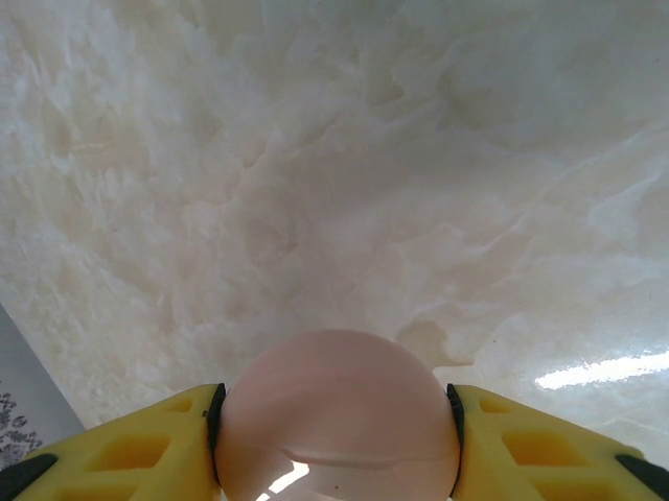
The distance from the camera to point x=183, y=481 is 6.9 cm.
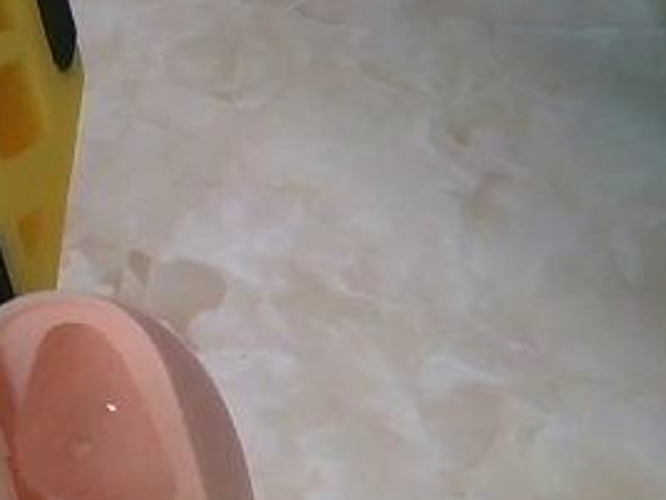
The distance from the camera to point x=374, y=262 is 31.7 cm.
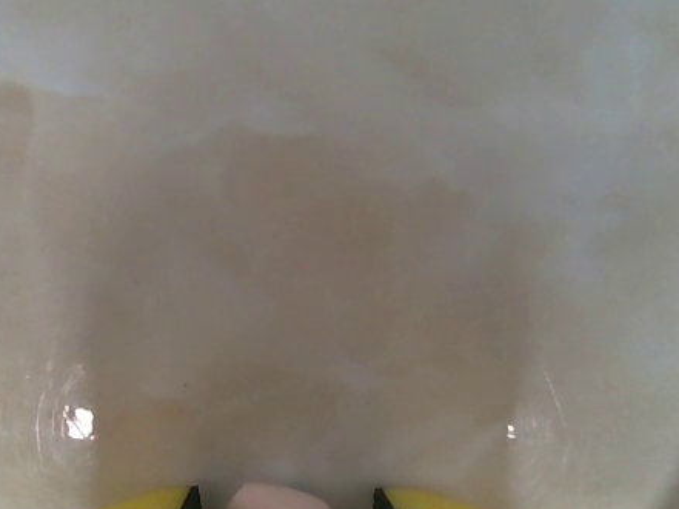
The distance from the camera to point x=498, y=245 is 8.1 cm.
